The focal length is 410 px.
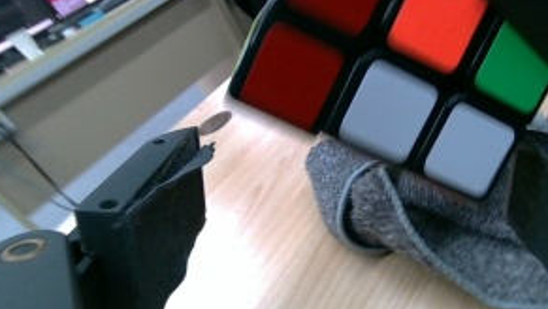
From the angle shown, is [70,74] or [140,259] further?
[70,74]

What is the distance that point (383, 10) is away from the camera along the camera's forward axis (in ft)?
0.286

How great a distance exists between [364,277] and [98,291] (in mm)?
187

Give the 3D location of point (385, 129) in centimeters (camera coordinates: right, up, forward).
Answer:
(2.7, 0.6, 9.6)

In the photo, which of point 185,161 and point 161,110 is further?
point 161,110

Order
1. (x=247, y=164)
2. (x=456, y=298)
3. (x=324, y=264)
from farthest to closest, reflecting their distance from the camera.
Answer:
1. (x=247, y=164)
2. (x=324, y=264)
3. (x=456, y=298)

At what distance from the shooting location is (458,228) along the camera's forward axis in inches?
8.42

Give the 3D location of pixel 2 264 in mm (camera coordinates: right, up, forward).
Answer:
(-41, -17, 67)

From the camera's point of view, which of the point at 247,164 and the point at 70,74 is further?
the point at 70,74

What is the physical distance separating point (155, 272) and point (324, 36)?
0.060m

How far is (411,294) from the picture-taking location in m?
0.212

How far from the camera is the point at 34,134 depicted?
1451mm

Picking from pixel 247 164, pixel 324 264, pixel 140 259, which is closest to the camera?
pixel 140 259

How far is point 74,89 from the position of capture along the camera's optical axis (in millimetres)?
1523

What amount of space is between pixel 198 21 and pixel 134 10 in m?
0.295

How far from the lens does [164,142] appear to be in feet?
0.321

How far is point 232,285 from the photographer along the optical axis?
0.923ft

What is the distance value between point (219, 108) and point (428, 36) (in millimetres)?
475

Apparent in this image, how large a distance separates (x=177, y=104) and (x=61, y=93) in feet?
1.847

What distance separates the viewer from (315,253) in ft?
0.880

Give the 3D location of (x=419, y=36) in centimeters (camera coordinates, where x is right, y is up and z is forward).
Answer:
(3.2, 2.6, 8.7)

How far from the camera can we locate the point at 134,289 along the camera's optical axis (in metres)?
0.075

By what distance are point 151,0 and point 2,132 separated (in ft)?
2.357
